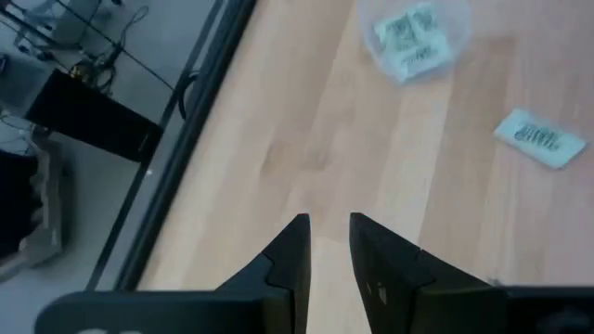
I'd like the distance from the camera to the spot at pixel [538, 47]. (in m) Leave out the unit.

0.292

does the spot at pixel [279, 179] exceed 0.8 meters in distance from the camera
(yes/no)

no

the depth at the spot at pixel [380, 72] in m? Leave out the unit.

0.345

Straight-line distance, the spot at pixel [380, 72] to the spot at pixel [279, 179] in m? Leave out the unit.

0.169

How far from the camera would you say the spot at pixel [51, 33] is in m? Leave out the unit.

2.279

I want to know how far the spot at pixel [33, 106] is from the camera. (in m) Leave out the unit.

1.179

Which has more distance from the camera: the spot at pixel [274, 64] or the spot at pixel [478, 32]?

spot at pixel [274, 64]

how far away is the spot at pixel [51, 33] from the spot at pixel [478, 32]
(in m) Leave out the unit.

3.004

